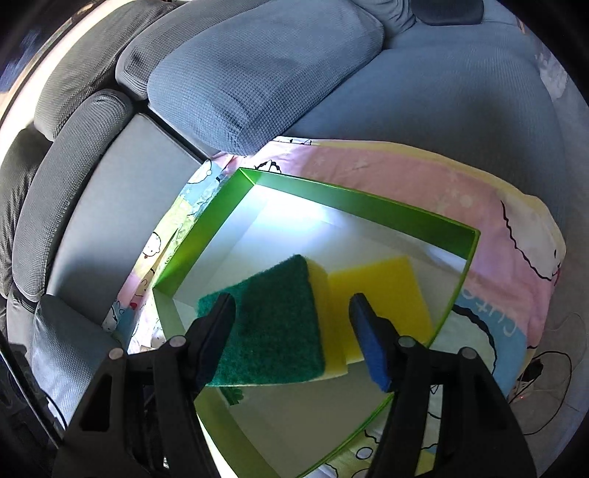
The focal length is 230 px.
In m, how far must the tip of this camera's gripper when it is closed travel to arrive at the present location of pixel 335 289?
0.025

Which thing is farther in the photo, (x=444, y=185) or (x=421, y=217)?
(x=444, y=185)

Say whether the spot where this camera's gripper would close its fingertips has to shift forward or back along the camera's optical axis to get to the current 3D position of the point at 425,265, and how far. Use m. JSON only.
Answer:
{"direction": "forward", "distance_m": 0.030}

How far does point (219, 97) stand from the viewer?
34.2 centimetres

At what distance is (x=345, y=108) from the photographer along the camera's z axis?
0.365 metres

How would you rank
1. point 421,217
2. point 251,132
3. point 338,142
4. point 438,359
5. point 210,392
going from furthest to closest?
point 251,132, point 338,142, point 210,392, point 421,217, point 438,359

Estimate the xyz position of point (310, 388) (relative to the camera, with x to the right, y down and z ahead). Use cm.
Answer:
(1.2, 12.3, 15.7)

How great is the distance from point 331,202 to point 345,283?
75 millimetres

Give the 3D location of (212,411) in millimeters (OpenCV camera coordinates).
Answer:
(-61, 126, 122)

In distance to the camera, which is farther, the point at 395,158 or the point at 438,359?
the point at 395,158

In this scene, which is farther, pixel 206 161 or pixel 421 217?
pixel 206 161

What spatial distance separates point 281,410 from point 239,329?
11.2 cm

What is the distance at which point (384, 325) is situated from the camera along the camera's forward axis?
85 mm

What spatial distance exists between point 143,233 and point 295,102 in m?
0.493

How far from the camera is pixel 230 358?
10.7 cm

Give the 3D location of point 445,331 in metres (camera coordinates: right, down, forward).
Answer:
(0.115, 0.070, 0.134)

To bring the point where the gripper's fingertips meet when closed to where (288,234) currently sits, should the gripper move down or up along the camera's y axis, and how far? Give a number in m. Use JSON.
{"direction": "up", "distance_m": 0.042}

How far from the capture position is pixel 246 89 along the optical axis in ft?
1.149

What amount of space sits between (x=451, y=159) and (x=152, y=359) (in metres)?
0.273

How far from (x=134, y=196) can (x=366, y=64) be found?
2.330ft

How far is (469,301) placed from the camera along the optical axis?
0.134 m

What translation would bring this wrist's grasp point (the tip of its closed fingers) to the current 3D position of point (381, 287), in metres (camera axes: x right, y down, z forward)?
(0.053, -0.006, 0.004)

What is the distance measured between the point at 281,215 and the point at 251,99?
0.826 ft

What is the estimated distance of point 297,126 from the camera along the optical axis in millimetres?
418

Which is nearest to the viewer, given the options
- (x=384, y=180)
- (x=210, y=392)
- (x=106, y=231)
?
(x=210, y=392)

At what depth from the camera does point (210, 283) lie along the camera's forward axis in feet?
0.935

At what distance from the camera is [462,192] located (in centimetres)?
16.5
